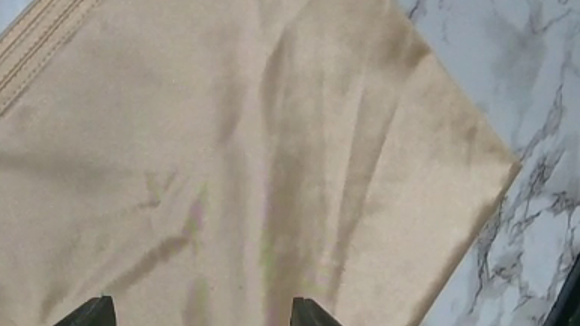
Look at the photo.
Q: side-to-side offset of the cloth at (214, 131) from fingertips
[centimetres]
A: 0.2 centimeters right
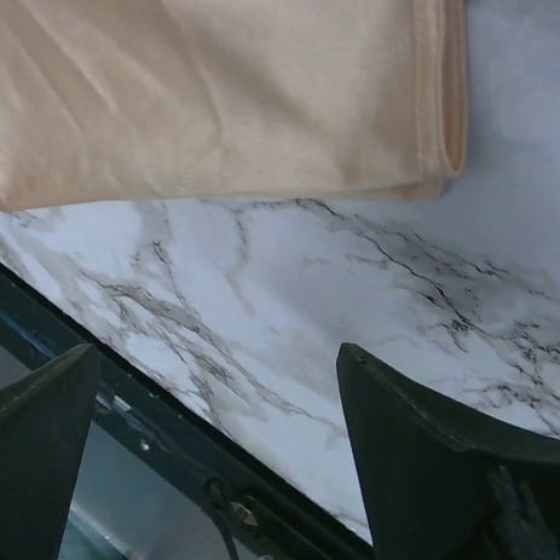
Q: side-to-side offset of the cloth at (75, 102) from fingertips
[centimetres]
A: 6.1 centimeters left
